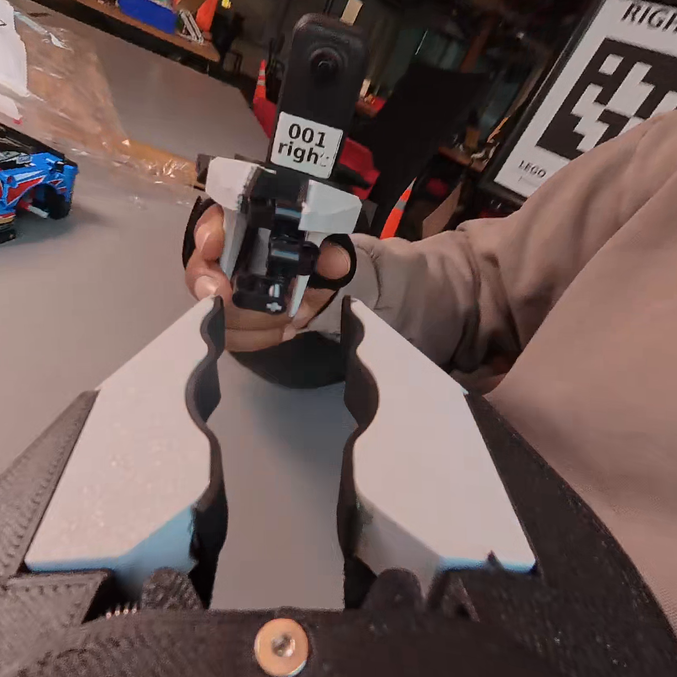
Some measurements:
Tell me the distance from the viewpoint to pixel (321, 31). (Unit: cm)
23.9 cm
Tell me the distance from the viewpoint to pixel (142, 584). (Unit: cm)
6.1 cm
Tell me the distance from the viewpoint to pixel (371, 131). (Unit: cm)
142.6 cm
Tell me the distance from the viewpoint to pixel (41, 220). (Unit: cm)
36.7 cm
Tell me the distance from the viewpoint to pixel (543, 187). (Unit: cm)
40.5 cm
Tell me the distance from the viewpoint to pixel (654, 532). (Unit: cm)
22.6 cm
